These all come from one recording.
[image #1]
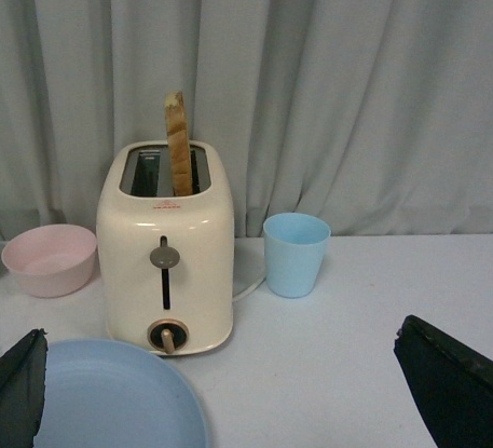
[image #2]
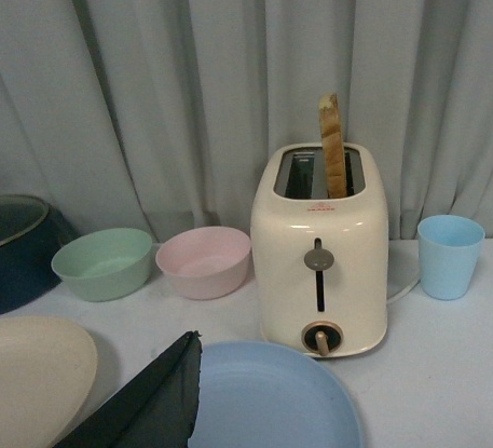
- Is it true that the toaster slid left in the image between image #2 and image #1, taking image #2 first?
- Yes
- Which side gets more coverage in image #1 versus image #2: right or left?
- Right
